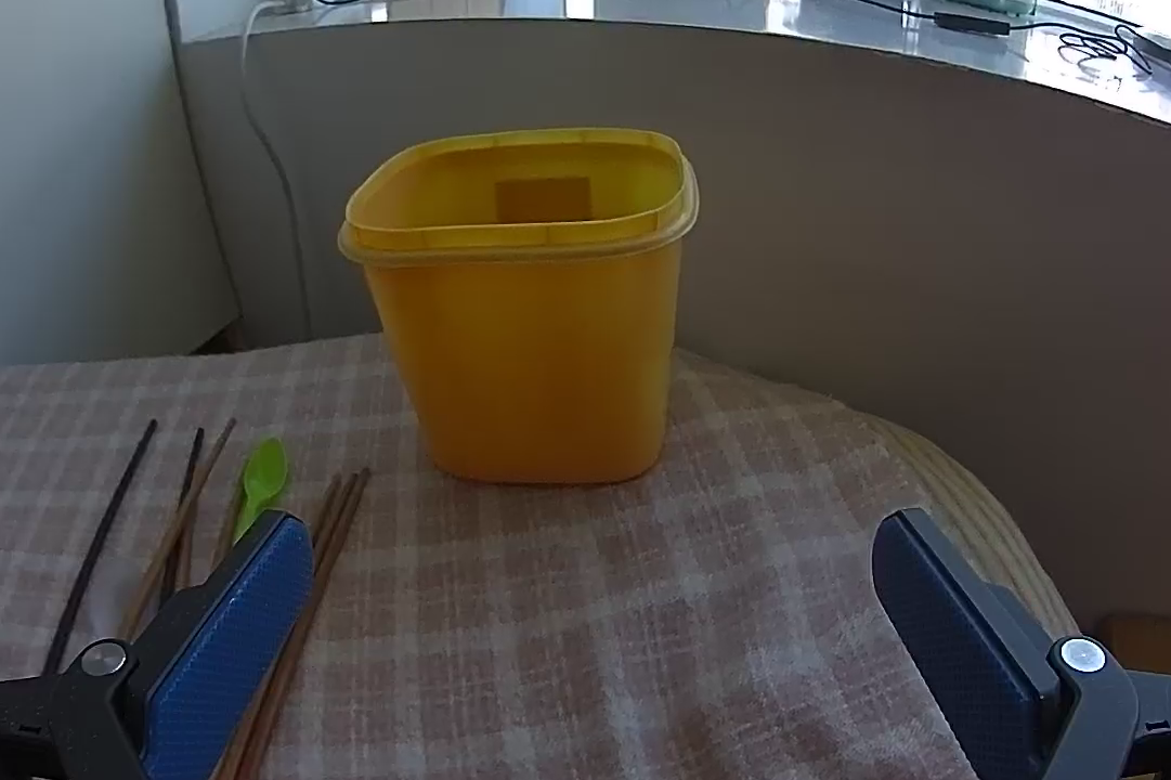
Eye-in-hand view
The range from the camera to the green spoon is 319 mm.
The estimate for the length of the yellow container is 172 mm.
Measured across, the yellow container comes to 120 mm.
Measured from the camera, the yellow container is 236 mm away.
